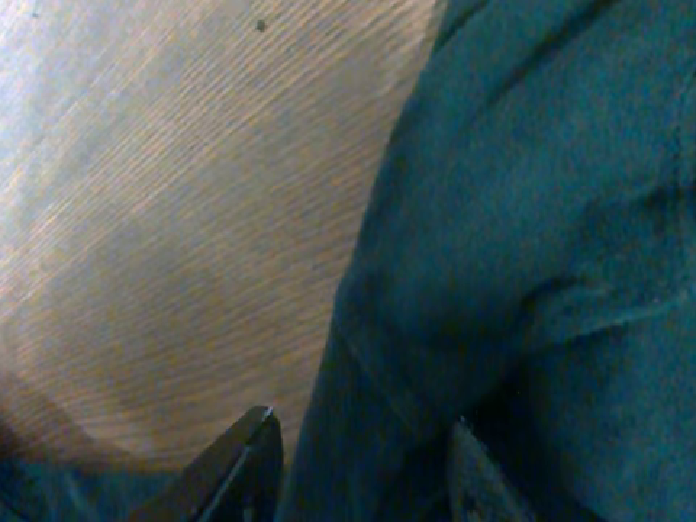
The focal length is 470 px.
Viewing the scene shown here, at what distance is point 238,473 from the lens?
72 millimetres

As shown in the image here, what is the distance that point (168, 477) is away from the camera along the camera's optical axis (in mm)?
174

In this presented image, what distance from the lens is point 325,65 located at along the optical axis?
0.426ft

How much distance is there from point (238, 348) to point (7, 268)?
156mm

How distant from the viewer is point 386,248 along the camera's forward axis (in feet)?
0.376

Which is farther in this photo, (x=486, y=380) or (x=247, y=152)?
(x=247, y=152)

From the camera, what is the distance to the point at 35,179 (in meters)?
0.216

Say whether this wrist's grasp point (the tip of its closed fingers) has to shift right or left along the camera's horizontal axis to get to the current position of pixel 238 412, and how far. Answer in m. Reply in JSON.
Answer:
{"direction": "left", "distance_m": 0.038}

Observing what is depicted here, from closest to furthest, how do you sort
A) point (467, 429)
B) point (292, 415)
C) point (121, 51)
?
point (467, 429)
point (292, 415)
point (121, 51)

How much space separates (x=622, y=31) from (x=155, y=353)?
170 millimetres

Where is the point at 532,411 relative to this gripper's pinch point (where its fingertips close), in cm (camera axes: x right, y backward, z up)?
(3.8, -0.6, 0.2)

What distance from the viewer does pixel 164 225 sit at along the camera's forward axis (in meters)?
0.169

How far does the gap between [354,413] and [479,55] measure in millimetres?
89

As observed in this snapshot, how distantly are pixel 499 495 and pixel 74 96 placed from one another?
0.698ft

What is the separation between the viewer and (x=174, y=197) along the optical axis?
0.544ft

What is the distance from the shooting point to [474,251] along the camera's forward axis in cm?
10.2

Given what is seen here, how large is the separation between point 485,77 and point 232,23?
87 millimetres

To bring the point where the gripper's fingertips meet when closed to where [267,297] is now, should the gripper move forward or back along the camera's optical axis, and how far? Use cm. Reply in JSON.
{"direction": "forward", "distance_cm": 5.0}

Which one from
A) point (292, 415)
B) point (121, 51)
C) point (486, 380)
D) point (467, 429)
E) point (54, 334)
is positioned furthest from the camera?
point (54, 334)

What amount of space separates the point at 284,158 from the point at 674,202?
98mm

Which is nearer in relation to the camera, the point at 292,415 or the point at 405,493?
the point at 405,493

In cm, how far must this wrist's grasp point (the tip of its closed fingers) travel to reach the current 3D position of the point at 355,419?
2.3

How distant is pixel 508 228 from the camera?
98mm

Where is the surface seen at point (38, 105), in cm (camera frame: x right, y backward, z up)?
(-13.8, -21.1, 6.9)

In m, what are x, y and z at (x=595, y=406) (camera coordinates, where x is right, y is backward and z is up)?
(0.050, -0.094, -0.030)

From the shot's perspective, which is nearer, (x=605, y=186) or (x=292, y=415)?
(x=605, y=186)

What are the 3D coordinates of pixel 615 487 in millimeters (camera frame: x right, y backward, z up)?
(54, -93, -46)
